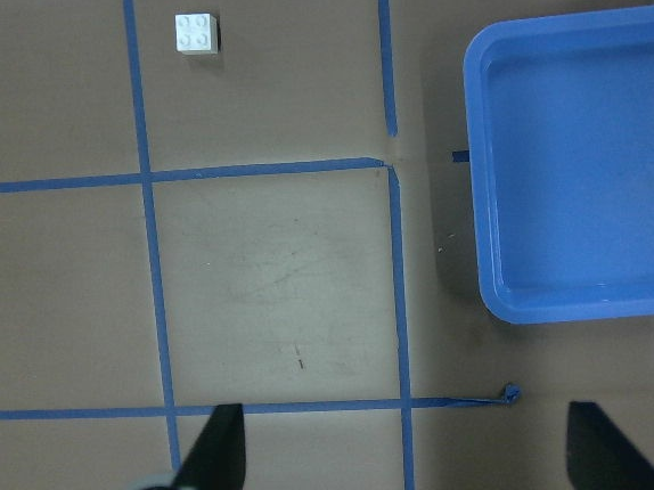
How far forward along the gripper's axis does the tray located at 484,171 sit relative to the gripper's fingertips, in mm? 313
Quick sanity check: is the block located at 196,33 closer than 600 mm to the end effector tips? yes
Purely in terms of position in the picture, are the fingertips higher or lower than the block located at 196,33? lower
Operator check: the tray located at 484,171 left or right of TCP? right
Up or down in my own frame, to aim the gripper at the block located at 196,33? up
